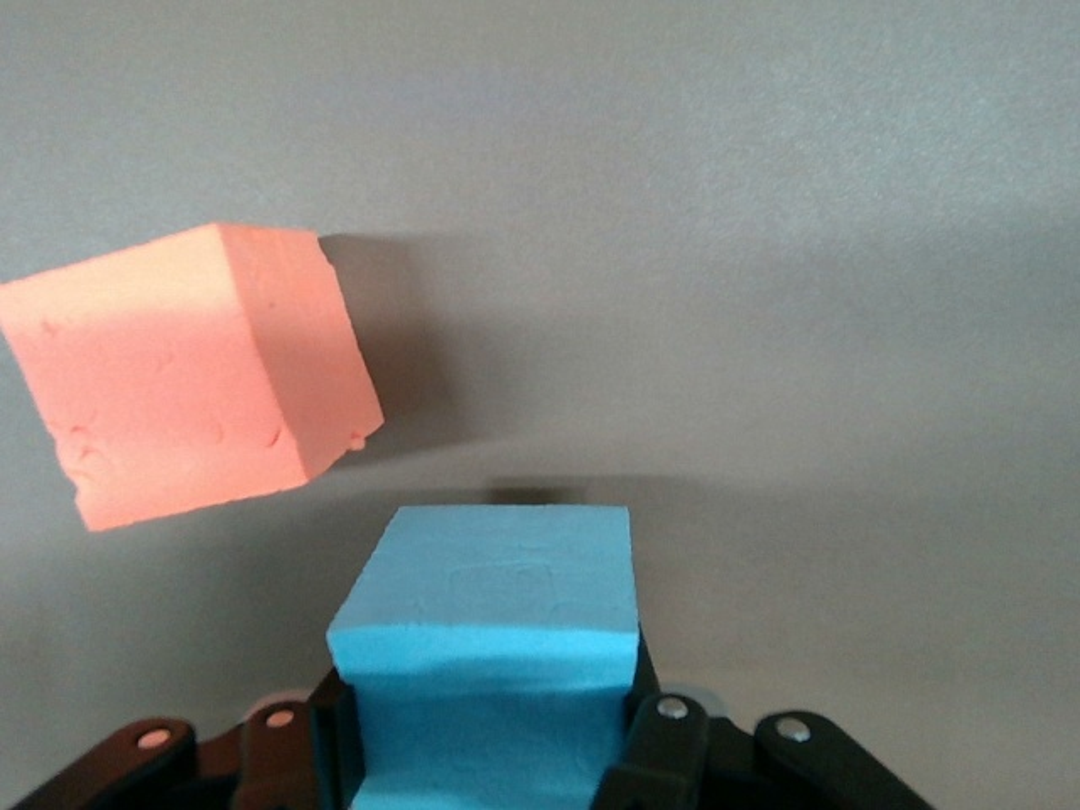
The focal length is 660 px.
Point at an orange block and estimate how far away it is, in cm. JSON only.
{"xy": [193, 363], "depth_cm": 14.5}
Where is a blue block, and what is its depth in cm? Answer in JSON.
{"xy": [481, 637], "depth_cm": 11.9}
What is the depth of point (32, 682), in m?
0.24
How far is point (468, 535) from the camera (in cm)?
15.5
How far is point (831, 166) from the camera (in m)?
0.18
